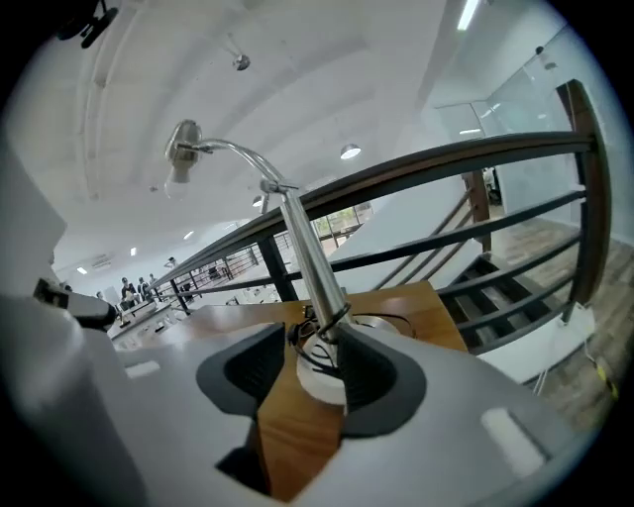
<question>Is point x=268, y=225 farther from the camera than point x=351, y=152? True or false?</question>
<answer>False</answer>
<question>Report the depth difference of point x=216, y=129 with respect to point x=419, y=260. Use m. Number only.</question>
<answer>0.60</answer>
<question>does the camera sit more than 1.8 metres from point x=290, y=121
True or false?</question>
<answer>True</answer>
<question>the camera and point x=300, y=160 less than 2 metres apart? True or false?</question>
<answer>False</answer>
